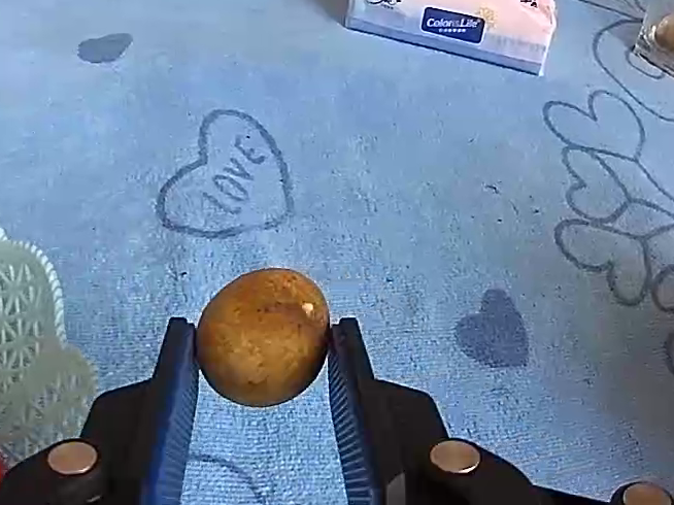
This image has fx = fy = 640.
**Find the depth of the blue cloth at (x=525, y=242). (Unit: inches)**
10.3 inches.

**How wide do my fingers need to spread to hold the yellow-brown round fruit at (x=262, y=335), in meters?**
0.024 meters.

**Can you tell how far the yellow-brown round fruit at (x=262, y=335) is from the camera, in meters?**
0.113 meters.

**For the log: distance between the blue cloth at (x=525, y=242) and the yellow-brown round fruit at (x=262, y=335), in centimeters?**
18.8 centimeters.

